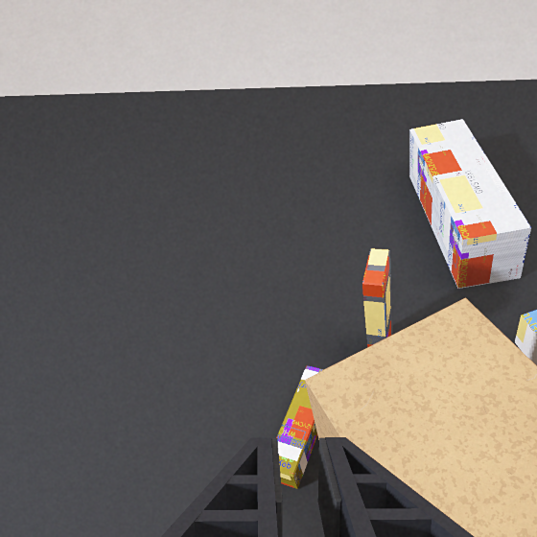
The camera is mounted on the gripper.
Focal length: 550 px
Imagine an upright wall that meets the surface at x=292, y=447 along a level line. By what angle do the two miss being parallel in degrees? Approx. 90°.
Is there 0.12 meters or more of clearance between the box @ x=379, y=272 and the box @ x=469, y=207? No.
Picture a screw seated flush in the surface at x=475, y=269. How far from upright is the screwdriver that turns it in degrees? Approx. 90°.
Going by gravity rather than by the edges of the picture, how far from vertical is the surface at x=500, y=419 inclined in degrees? Approx. 90°.
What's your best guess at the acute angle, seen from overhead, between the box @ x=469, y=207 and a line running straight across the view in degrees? Approx. 86°.
